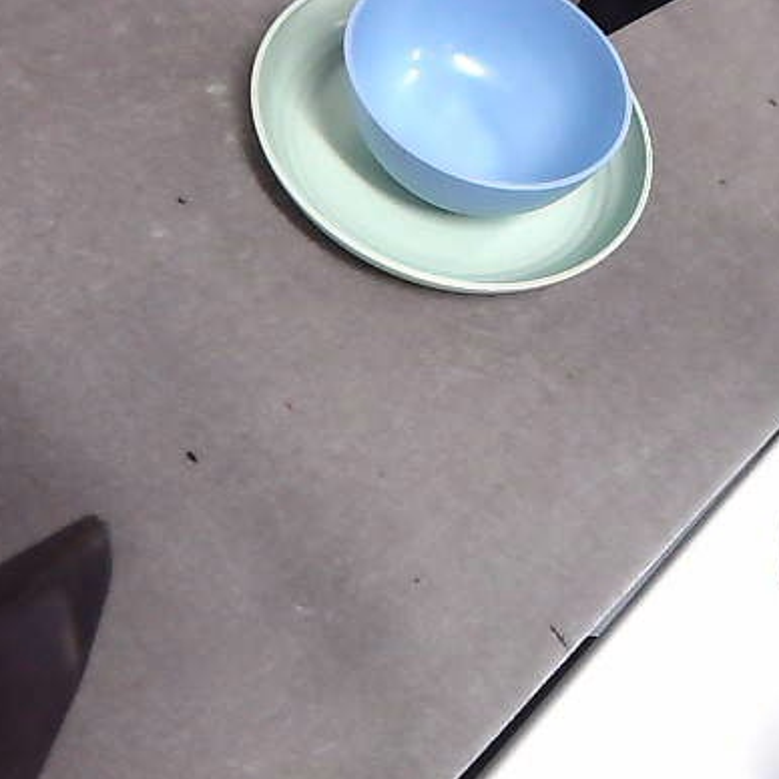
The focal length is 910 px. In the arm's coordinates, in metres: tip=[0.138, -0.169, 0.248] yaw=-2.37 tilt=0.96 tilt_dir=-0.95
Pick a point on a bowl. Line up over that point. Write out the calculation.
Bowl: pixel (486, 77)
Going straight down, the gripper lands at: (313, 773)
Gap right in the image ≈ 0.061 m
Gap up in the image ≈ 0.326 m
Image right, in the arm's axes = (cos(yaw), sin(yaw)) = (cos(-2.37), sin(-2.37)) = (-0.717, -0.697)
Image up, in the arm's axes = (-sin(yaw), cos(yaw)) = (0.697, -0.717)
Move = gap right × image right + gap up × image up = 0.061 × (-0.717, -0.697) + 0.326 × (0.697, -0.717) = (0.183, -0.276) m
Target = tip + move = (0.138, -0.169) + (0.183, -0.276) = (0.321, -0.445) m
Length of the move = √(0.183² + (-0.276)²) = 0.331 m
Already lined up (within 0.02 m)? 0.331 ≥ 0.02, so no
